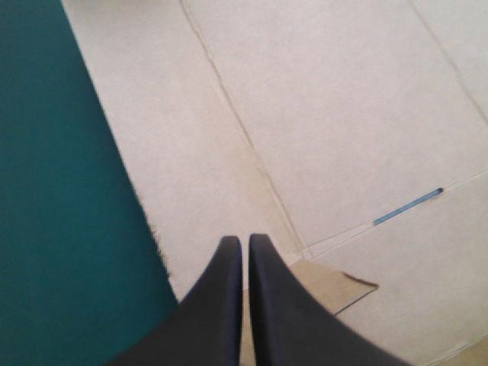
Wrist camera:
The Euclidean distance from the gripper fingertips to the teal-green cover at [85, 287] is 222 millimeters.
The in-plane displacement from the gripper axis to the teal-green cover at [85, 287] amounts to 121 millimeters to the left and 122 millimeters down.
